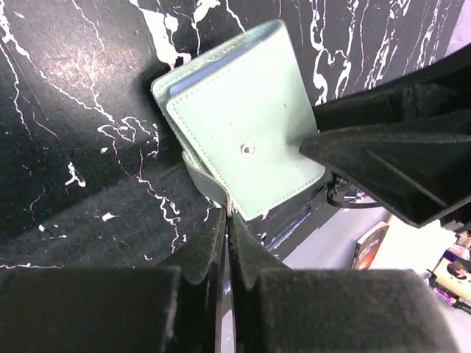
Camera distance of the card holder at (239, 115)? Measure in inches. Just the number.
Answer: 6.3
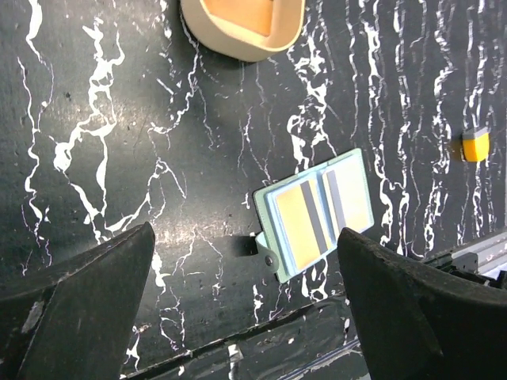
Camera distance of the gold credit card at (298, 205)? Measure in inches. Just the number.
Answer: 12.9
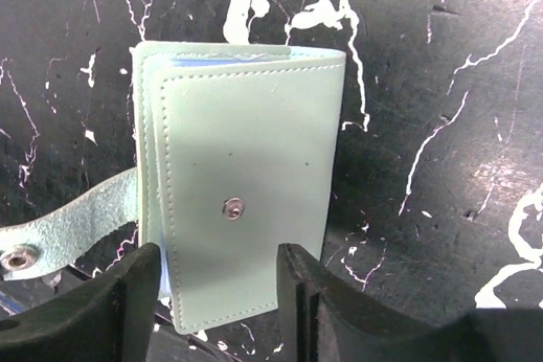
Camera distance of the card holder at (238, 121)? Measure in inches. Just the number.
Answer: 5.3
